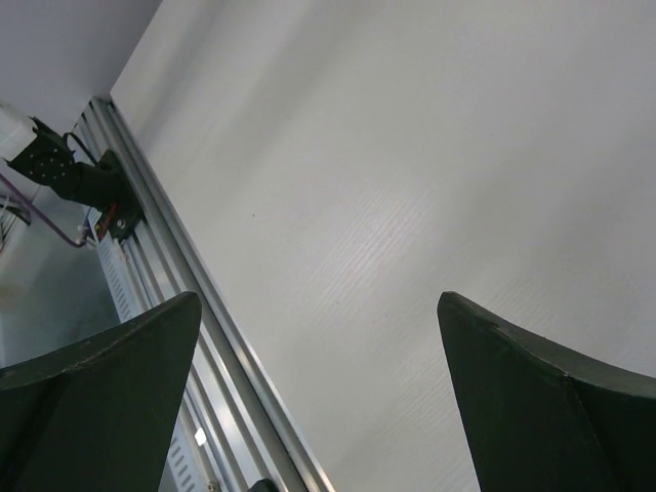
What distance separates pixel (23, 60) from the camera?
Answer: From where the picture was taken, pixel (23, 60) is about 72.3 cm away.
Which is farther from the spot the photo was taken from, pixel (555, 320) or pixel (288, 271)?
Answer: Measured from the camera, the farther of pixel (555, 320) and pixel (288, 271) is pixel (288, 271).
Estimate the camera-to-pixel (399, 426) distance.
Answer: The estimated depth of pixel (399, 426) from the camera is 30.1 cm.
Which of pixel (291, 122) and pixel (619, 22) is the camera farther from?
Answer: As for pixel (291, 122) and pixel (619, 22), the farther away is pixel (291, 122).
